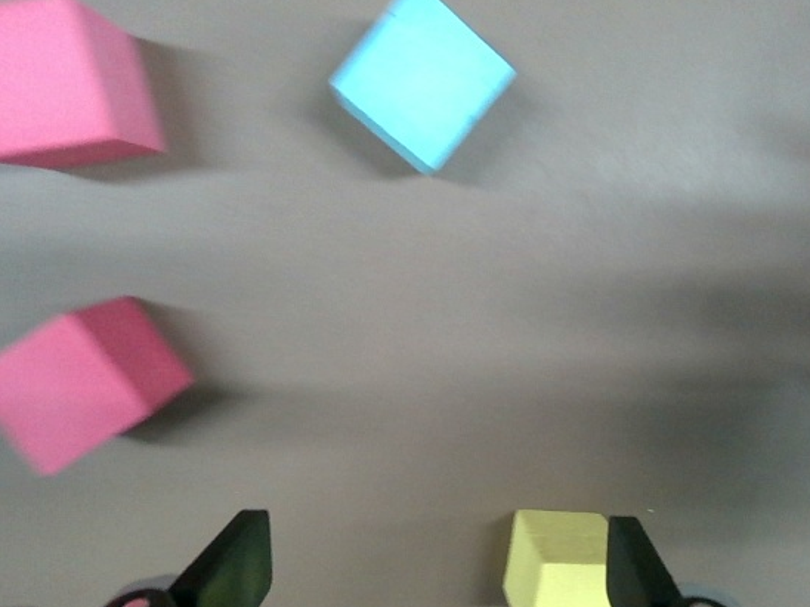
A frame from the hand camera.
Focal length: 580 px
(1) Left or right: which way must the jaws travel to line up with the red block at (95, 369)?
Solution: left
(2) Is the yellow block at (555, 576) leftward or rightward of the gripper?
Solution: right
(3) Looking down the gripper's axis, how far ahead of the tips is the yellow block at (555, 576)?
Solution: 15.3 cm
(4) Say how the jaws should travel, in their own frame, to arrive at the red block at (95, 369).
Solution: left 17.0 cm / up 3.3 cm / forward 10.7 cm
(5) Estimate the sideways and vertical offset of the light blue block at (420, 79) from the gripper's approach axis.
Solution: left 1.6 cm / up 16.9 cm
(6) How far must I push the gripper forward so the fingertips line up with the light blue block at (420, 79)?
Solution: 11.6 cm
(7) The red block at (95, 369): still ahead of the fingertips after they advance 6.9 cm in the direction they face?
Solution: yes
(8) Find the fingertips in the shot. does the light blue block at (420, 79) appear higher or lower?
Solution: higher
